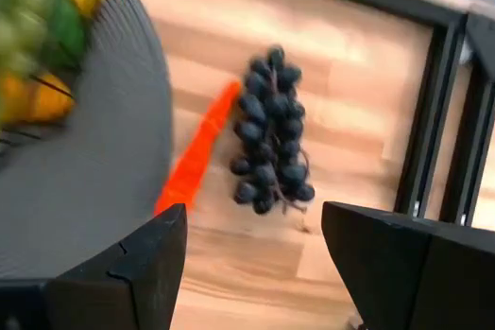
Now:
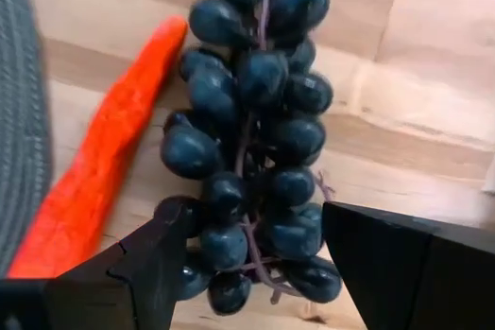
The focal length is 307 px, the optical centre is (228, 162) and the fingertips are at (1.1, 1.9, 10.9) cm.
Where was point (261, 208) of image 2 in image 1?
[277, 162]
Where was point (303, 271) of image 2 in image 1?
[299, 186]
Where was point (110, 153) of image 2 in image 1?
[208, 137]
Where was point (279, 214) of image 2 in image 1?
[287, 160]
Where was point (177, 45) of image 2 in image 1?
[236, 92]
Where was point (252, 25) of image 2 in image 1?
[270, 83]
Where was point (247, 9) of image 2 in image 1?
[267, 77]
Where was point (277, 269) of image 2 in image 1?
[286, 195]
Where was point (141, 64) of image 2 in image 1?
[221, 100]
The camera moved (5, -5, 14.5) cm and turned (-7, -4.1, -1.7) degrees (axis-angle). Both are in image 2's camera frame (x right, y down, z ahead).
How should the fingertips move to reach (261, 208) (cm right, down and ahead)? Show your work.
In image 1: (277, 162)
Lens distortion: small
With the camera's turn undone = (277, 162) rotated by (7, 4.1, 1.7) degrees = (301, 126)
Shift in y = 126 − 208 = -82 px
Pixels from centre = 126 − 162 = -36 px
Depth = (focal length × move down − pixels from centre × move ahead) / shift = (307 × (-5) − (-36) × 14.5) / (-82) = (-1535 − (-522)) / (-82) = -1013 / (-82) = 12.4 cm
Right of the camera = (x − centre x) × depth / focal length = (261 − 228) × 12.4 / 307 = 1.3 cm
Down from the camera = (y − centre y) × depth / focal length = (208 − 162) × 12.4 / 307 = 1.9 cm
From the fingertips = (right, down, depth) − fingertips = (1.3, 1.9, 12.4) − (1.1, 1.9, 10.9) = (0.2, 0.0, 1.5) cm
Is that point where the fingertips would close? maybe
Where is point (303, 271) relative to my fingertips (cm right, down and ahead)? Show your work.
In image 1: (299, 186)
Lens distortion: small
With the camera's turn undone = (299, 186) rotated by (7, 4.1, 1.7) degrees = (322, 151)
Shift in y = 151 − 271 = -120 px
Pixels from centre = 151 − 162 = -11 px
Depth = (focal length × move down − pixels from centre × move ahead) / shift = (307 × (-5) − (-11) × 14.5) / (-120) = (-1535 − (-159.5)) / (-120) = -1375.5 / (-120) = 11.5 cm
Right of the camera = (x − centre x) × depth / focal length = (303 − 228) × 11.5 / 307 = 2.8 cm
Down from the camera = (y − centre y) × depth / focal length = (271 − 162) × 11.5 / 307 = 4.1 cm
From the fingertips = (right, down, depth) − fingertips = (2.8, 4.1, 11.5) − (1.1, 1.9, 10.9) = (1.7, 2.2, 0.6) cm
Is that point where the fingertips would close? no
